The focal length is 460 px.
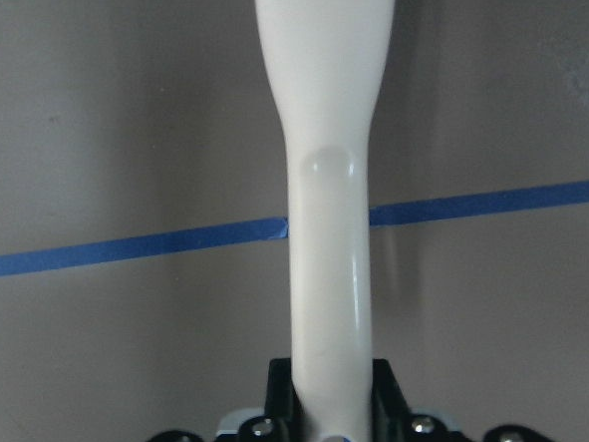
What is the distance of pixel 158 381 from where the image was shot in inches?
9.17

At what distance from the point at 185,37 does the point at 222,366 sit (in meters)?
0.15

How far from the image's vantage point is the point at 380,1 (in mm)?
133

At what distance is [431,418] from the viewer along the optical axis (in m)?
0.11

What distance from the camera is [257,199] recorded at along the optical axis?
20.0cm

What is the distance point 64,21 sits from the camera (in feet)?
0.57

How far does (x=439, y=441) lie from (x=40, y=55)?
190mm

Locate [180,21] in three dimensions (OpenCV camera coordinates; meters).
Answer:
(-0.043, -0.076, 0.176)

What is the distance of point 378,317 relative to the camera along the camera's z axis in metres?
0.22

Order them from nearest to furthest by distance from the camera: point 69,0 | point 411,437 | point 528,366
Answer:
point 411,437, point 69,0, point 528,366

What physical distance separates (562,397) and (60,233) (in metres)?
0.26

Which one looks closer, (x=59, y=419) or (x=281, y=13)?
(x=281, y=13)

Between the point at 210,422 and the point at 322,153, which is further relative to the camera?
the point at 210,422

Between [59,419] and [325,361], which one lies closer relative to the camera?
[325,361]

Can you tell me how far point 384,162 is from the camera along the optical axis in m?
0.19

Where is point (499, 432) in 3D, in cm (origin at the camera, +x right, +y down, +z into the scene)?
(4.8, 5.0, 10.8)

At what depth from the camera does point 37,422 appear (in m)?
0.24

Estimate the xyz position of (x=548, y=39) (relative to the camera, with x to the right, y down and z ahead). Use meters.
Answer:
(0.098, -0.070, 0.178)

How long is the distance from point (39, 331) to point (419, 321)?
18.3 centimetres

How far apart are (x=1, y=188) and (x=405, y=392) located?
21.3cm

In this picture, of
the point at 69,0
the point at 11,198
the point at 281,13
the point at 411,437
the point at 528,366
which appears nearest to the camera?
the point at 411,437

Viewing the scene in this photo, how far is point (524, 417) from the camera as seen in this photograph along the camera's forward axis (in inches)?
9.55
